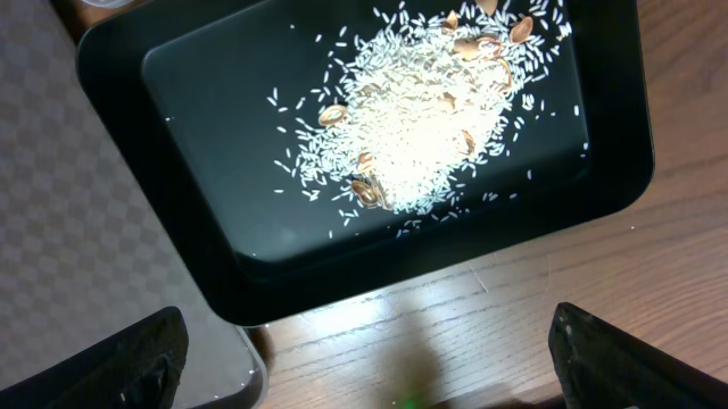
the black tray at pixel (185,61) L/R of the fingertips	Left.
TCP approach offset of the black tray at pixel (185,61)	16 cm.
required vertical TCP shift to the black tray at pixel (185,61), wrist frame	Up 6 cm.
